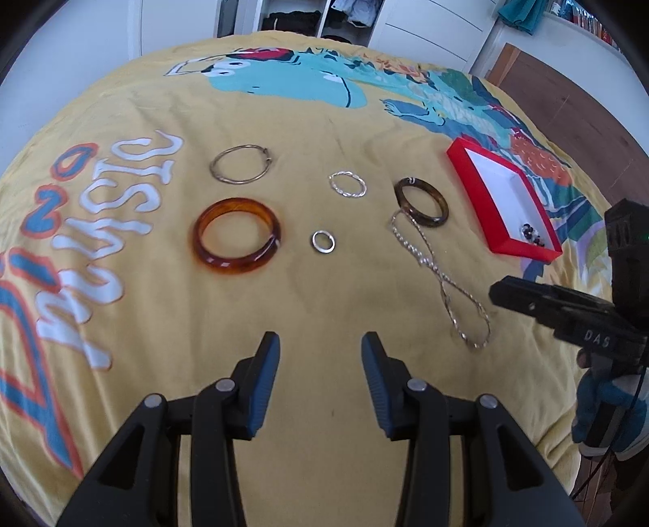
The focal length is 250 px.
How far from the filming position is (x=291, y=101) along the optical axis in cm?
33.0

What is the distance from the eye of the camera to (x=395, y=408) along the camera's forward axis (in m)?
0.07

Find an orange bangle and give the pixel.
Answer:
[237, 237]

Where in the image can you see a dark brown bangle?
[422, 201]

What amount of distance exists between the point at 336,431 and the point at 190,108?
0.43m

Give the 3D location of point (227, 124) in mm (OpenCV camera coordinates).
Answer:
(-126, -201, 276)

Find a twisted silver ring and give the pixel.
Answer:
(347,185)

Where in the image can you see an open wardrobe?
(292, 20)

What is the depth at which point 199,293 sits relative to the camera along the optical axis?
164 mm

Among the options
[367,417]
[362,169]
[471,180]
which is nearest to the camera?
[367,417]

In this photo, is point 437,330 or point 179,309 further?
point 437,330

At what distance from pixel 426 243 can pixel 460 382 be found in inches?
5.67

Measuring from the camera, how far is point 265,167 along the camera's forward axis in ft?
0.81

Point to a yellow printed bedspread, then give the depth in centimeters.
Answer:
(316,300), 18.5 centimeters

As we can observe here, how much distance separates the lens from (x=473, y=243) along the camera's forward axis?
10.42 inches

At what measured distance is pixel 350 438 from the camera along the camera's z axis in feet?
0.45

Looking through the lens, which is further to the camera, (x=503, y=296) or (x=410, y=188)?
(x=410, y=188)

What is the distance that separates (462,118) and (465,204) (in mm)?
446

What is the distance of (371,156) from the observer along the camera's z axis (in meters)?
0.29

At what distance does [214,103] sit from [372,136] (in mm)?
252

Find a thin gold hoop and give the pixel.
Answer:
[241, 163]

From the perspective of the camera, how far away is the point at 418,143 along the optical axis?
1.141ft

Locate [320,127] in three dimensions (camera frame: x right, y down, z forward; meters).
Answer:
(-0.001, -0.203, 0.303)
